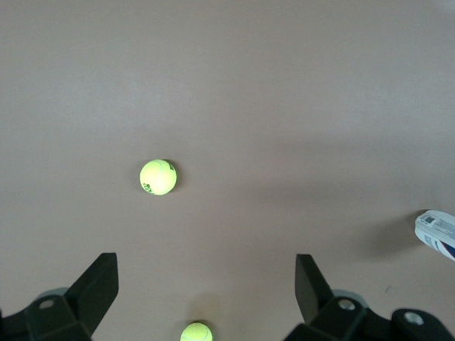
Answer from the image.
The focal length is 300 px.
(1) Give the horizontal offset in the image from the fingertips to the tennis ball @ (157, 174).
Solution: 11.5 cm left
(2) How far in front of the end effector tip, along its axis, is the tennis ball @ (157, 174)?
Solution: 39.6 cm
